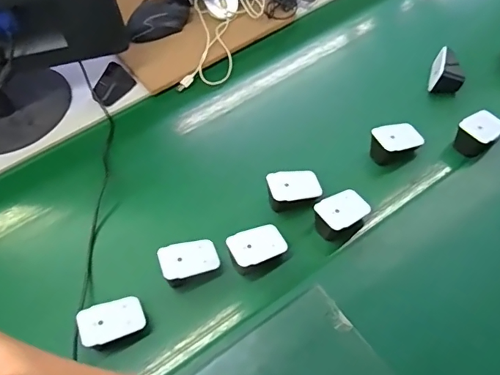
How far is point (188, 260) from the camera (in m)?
0.52
